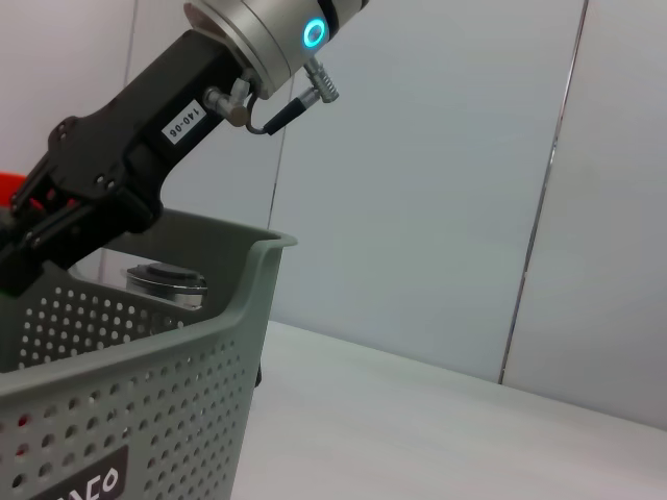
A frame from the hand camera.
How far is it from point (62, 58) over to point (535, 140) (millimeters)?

578 millimeters

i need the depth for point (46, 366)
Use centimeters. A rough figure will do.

20 centimeters

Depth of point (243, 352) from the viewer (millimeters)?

337 millimeters

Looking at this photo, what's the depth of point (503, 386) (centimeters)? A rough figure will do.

85 centimeters

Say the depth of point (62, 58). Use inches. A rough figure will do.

21 inches

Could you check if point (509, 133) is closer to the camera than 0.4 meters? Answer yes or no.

No

